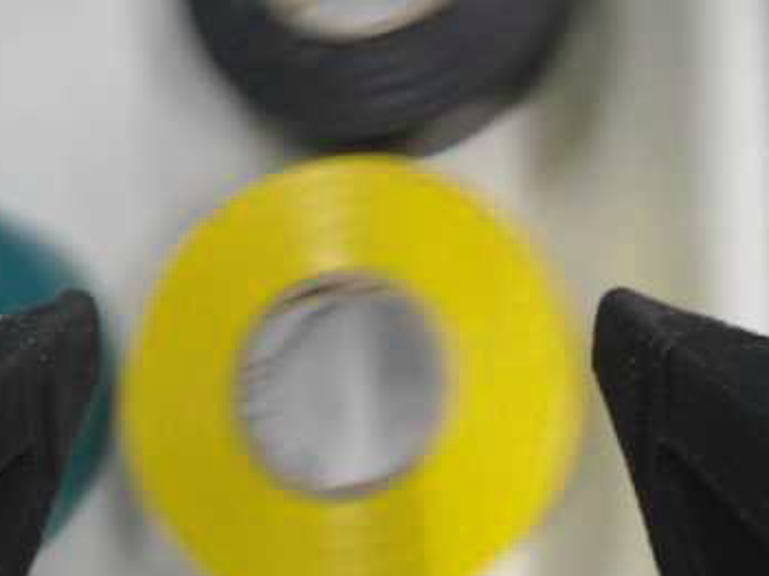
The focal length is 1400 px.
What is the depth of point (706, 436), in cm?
12.4
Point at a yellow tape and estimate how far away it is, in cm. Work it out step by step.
Pixel: (297, 555)
Edge pixels: (176, 534), (525, 243)
Size in the image = √((525 − 176)² + (534 − 243)²) = 454 px
True size ≈ 7.2 cm
Distance from the camera = focal length × true size ÷ size in the image = 1400 × 7.2 ÷ 454 = 22.2 cm
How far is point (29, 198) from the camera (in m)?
0.261
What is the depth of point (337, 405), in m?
0.237
